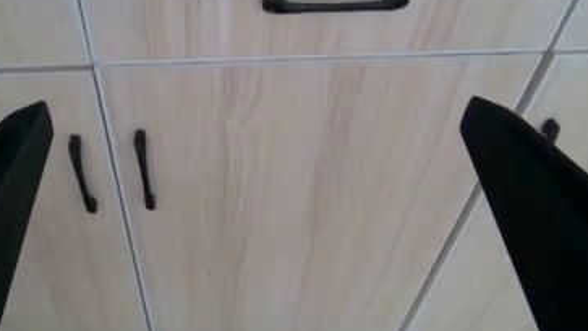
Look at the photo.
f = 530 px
[INFO] closer to camera (the cabinet doors at pixel (305,205) vs point (373,124)): Point (373,124).
[INFO] depth at point (221,265): 33.2 inches.
[INFO] the cabinet doors at pixel (305,205) / point (373,124) distance: 6.6 inches.
